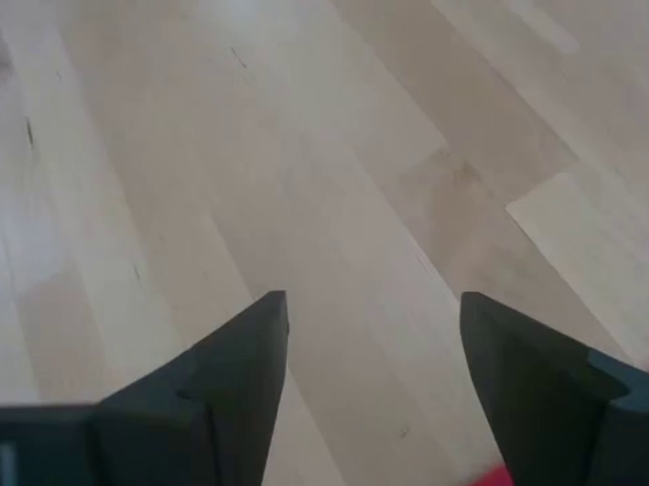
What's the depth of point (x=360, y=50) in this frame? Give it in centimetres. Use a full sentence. Seen from the camera, point (x=360, y=50) lies at a depth of 27.3cm.
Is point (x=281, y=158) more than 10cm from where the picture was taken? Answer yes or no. Yes.
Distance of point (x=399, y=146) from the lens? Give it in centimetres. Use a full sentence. The range from the camera to point (x=399, y=146) is 24.5cm.
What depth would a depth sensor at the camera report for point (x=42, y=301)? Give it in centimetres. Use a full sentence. The range from the camera to point (x=42, y=301) is 27.8cm.
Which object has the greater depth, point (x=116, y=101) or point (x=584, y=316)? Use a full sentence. Seen from the camera, of point (x=116, y=101) and point (x=584, y=316) the further one is point (x=116, y=101).
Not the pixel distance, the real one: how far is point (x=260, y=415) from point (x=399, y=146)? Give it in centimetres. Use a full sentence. The Euclidean distance from point (x=260, y=415) to point (x=399, y=146) measures 19.4cm.
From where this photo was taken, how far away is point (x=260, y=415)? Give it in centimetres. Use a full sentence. In this image, the depth of point (x=260, y=415) is roughly 7.9cm.
